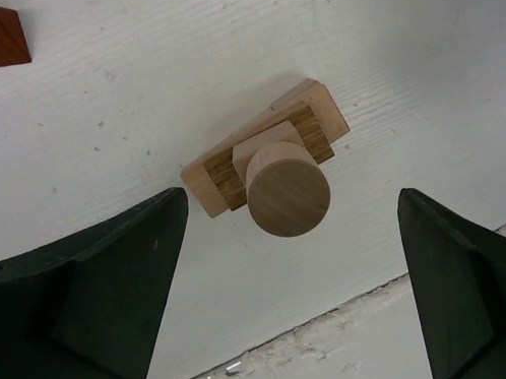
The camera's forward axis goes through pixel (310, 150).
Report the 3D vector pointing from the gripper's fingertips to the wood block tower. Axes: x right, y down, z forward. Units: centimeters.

(-3.5, -1.1, 4.7)

